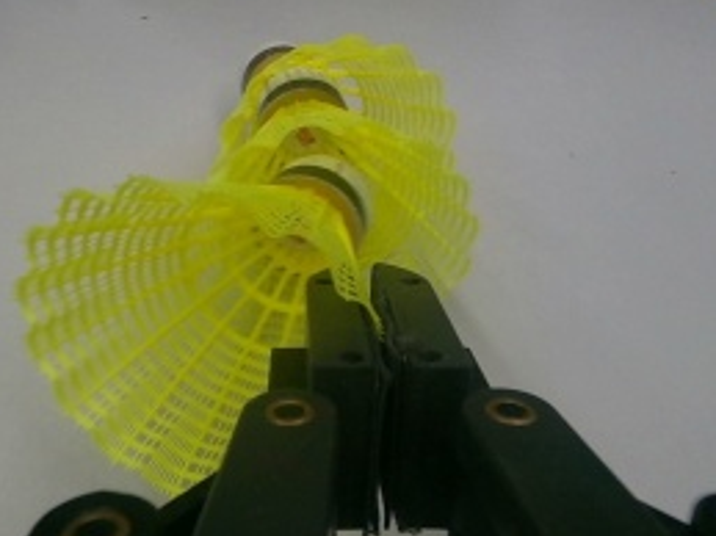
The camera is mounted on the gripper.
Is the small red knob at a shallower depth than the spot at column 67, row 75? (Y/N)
There isn't a small red knob in this view.

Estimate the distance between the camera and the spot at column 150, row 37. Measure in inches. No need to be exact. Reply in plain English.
About 9 inches from the camera.

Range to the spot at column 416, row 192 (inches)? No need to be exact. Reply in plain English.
6 inches or so.

